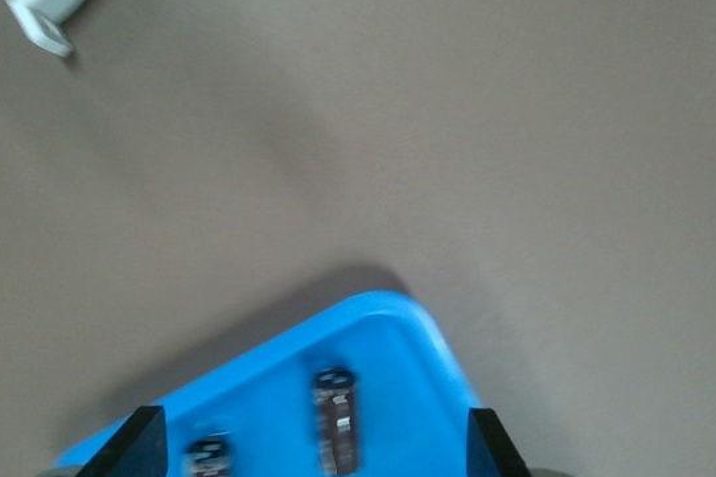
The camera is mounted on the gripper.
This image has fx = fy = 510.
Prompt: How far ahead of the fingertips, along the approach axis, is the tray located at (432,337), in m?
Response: 0.131 m

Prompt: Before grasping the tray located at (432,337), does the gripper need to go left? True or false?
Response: false

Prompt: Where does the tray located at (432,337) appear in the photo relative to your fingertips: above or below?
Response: above

